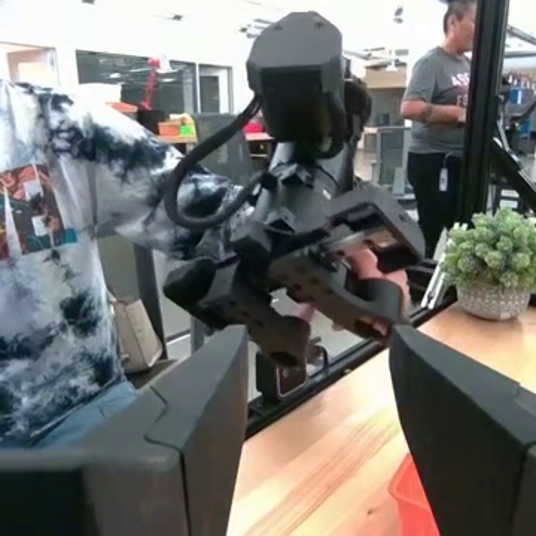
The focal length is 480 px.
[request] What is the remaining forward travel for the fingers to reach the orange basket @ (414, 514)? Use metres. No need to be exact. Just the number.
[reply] 0.12
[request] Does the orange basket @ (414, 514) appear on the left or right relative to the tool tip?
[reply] right
